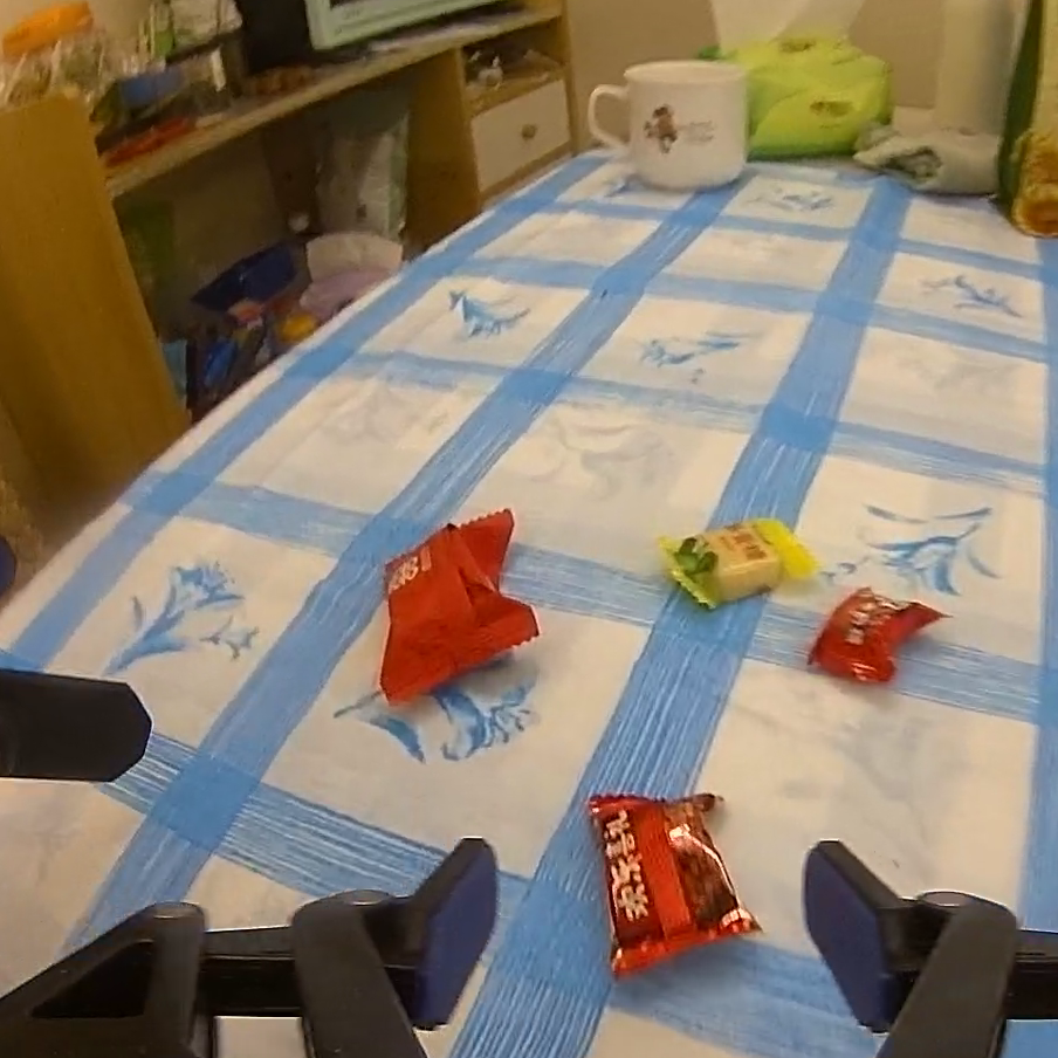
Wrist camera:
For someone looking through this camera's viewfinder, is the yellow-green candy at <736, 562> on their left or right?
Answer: right
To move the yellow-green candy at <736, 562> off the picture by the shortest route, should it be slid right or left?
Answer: right
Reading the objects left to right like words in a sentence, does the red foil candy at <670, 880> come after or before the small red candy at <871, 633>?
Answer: before
